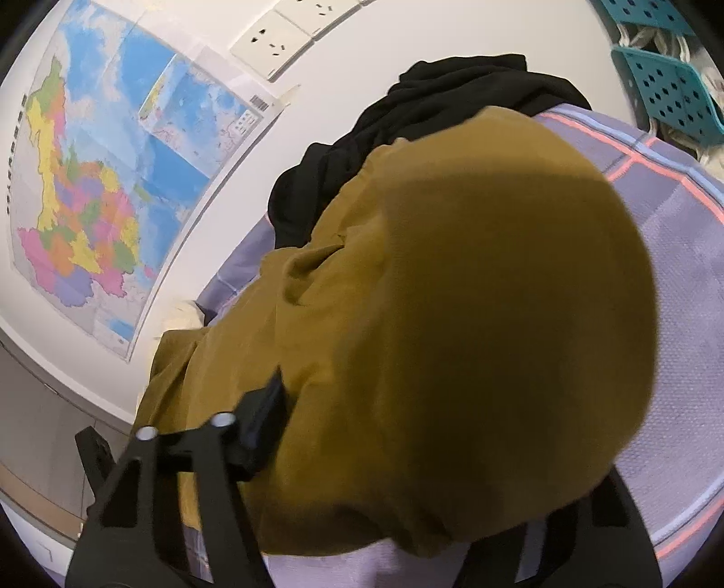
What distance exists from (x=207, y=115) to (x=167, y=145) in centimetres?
8.9

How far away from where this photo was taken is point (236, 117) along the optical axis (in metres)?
0.315

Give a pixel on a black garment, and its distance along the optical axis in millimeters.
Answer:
(434, 118), 204 millimeters

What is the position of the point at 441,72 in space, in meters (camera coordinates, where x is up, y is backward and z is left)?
(0.262, -0.248, -0.093)

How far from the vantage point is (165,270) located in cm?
47.8

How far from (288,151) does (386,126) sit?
0.172 metres

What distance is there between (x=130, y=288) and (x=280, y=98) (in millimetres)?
554

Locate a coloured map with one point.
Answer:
[99,190]

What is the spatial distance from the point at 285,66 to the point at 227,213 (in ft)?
0.845

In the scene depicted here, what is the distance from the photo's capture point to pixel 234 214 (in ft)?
1.390

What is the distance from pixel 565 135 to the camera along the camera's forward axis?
0.423ft

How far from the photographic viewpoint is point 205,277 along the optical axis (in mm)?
504

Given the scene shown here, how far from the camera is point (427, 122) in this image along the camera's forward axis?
0.208 m

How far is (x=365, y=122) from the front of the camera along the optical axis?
0.297 metres

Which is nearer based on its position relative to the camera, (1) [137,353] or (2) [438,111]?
(2) [438,111]

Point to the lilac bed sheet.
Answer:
(679,281)

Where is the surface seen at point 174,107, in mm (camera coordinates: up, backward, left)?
(278, -278, 289)

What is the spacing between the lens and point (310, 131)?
34.8cm

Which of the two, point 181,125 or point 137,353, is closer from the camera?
point 181,125
